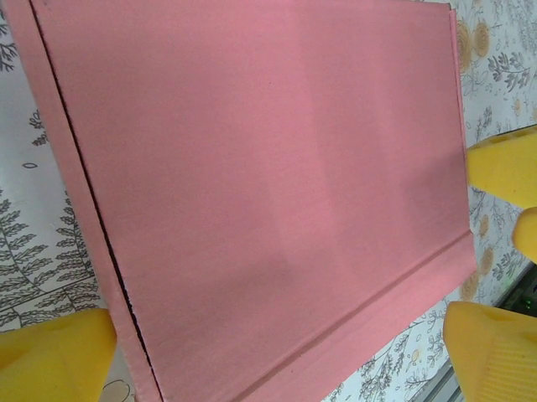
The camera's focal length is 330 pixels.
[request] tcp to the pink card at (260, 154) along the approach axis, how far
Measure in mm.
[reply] 37
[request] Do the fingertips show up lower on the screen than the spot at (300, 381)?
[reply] no
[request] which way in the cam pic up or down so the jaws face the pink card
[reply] up
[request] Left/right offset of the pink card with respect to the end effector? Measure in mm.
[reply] left 6
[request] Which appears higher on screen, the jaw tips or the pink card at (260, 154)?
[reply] the pink card at (260, 154)
